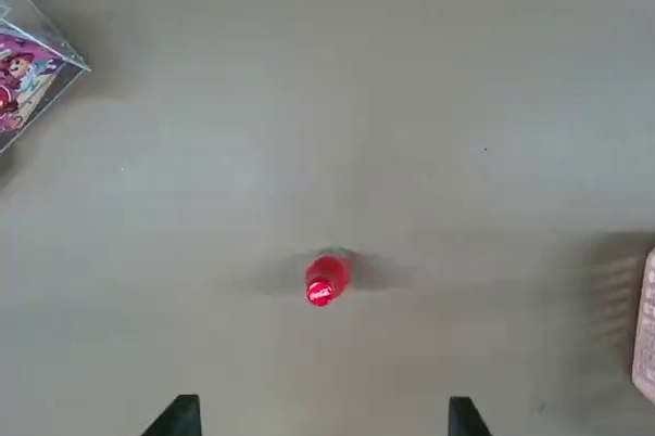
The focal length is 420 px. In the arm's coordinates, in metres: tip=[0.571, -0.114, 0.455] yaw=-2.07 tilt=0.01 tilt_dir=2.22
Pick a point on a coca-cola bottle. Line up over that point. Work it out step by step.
Coca-cola bottle: pixel (324, 280)
Spot straight below the gripper: (350, 258)
Offset right in the image ≈ -0.025 m
Offset up in the image ≈ -0.004 m
Image right, in the arm's axes = (cos(yaw), sin(yaw)) = (cos(-2.07), sin(-2.07)) = (-0.479, -0.878)
Image up, in the arm's axes = (-sin(yaw), cos(yaw)) = (0.878, -0.479)
Move = offset right × image right + offset up × image up = -0.025 × (-0.479, -0.878) + (-0.004) × (0.878, -0.479) = (0.008, 0.024) m
Target = tip + move = (0.571, -0.114) + (0.008, 0.024) = (0.579, -0.090) m
Distance to move = √(0.008² + 0.024²) = 0.025 m
Lined up to begin with (within 0.02 m)? 0.025 ≥ 0.02, so no
